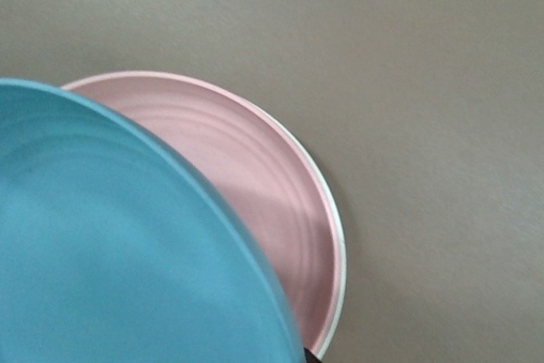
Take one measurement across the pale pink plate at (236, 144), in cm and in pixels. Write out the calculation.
True size ~ 15.5 cm
Opposite edges: (141, 71), (344, 289)
Apparent size = sqrt((344 - 141)**2 + (289 - 71)**2) = 298 px
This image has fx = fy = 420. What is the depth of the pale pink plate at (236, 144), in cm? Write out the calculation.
Depth = focal length * true size / apparent size = 420 * 15.5 / 298 = 21.8 cm
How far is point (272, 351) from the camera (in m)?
0.142
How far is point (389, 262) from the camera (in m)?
0.242
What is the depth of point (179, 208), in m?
0.139
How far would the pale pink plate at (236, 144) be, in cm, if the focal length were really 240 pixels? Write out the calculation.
Depth = focal length * true size / apparent size = 240 * 15.5 / 298 = 12.5 cm
